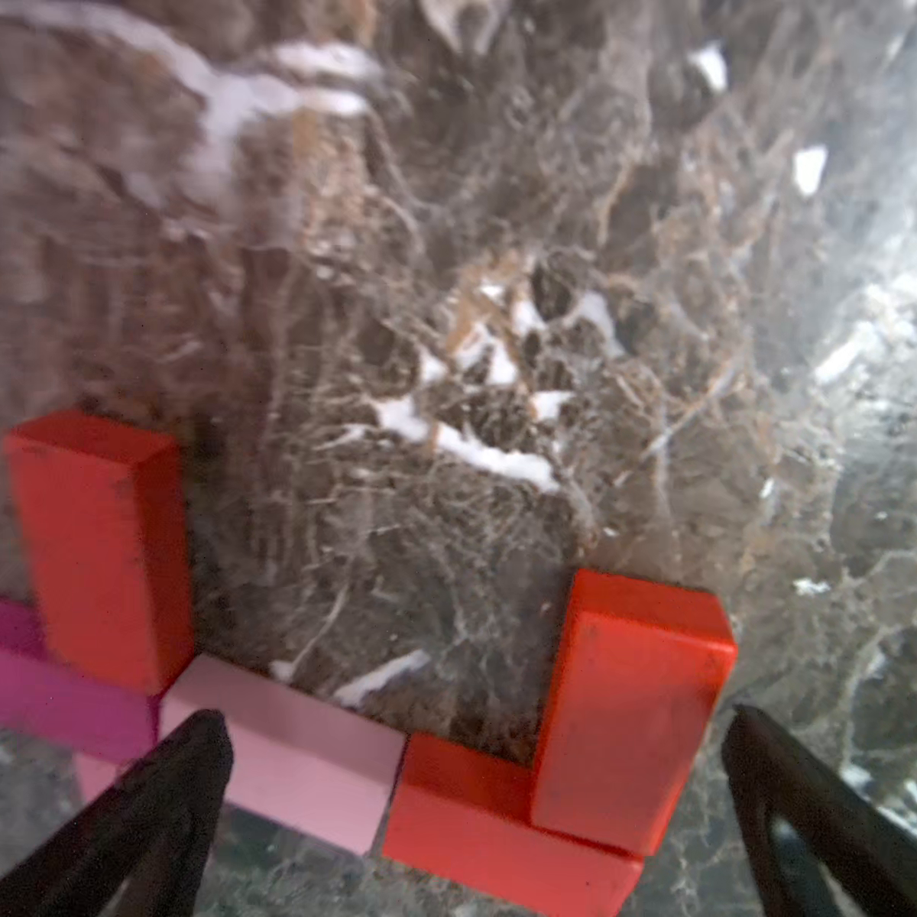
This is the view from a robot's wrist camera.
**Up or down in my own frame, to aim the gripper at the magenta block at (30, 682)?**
down

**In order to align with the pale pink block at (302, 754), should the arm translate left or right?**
left

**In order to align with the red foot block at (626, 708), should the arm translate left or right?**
right

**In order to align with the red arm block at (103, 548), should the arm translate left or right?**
left

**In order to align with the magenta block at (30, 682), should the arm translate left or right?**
left

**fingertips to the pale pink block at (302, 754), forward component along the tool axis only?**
1.7 centimetres

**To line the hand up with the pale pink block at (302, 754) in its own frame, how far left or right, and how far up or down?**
4.2 centimetres left; 3.1 centimetres down

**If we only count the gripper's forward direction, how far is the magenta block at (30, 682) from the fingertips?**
3.1 centimetres

